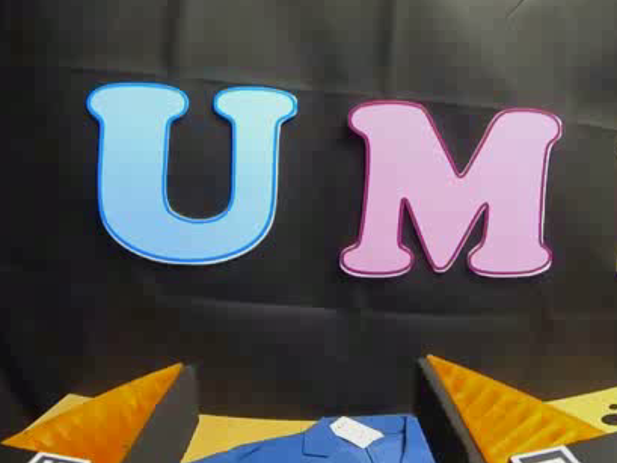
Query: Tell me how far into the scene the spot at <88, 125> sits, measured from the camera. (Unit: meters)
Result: 0.688
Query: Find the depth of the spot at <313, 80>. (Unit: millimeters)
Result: 692
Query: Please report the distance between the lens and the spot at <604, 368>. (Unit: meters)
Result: 0.762
